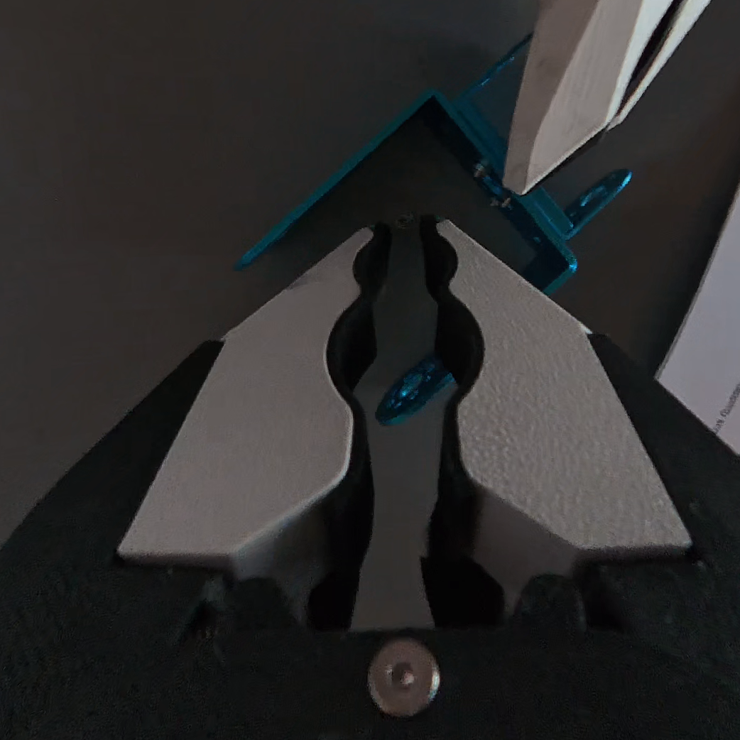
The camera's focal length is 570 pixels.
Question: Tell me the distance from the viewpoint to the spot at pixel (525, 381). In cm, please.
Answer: Its depth is about 8.7 centimeters.

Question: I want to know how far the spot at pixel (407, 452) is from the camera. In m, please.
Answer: Approximately 0.173 meters.

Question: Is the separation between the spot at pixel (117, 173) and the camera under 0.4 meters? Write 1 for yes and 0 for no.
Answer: 1

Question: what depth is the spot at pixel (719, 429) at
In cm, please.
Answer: Approximately 16.3 centimeters.

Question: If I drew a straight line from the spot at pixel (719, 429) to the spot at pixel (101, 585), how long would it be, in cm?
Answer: It's about 16.1 centimeters.

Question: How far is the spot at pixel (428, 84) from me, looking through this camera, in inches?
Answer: Roughly 5.6 inches.

